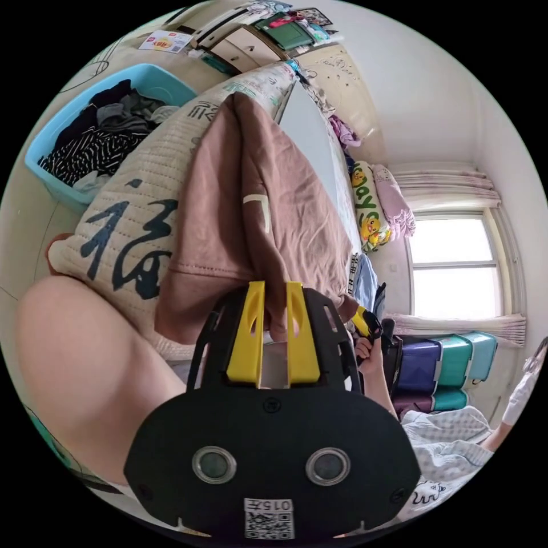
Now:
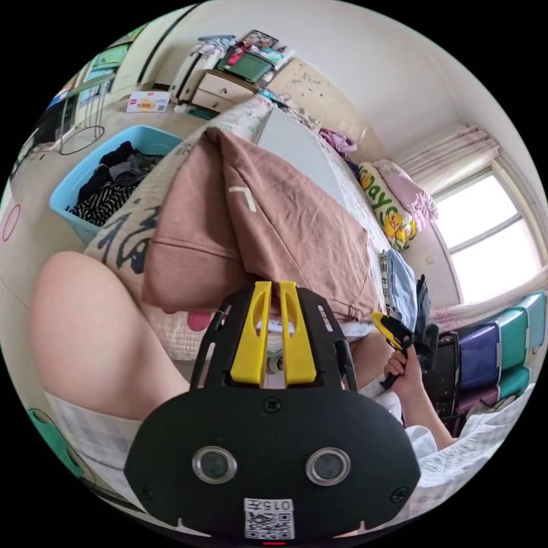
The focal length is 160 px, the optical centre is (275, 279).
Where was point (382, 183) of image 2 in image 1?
[372, 187]
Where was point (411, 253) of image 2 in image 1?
[377, 256]
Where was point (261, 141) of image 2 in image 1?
[282, 121]
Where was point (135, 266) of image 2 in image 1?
[141, 289]
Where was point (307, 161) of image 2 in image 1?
[316, 153]
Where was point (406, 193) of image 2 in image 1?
[392, 204]
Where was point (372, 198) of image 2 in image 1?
[358, 197]
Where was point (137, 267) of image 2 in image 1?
[145, 291]
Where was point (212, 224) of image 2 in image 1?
[235, 239]
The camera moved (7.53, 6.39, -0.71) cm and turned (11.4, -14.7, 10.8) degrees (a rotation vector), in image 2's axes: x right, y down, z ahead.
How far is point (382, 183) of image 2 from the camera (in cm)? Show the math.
Match in image 1: (372, 187)
Lens distortion: too large to triangulate
Depth ≈ 122.8 cm
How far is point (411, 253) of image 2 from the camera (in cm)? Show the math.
Match in image 1: (377, 256)
Lens distortion: too large to triangulate
Depth ≈ 143.2 cm
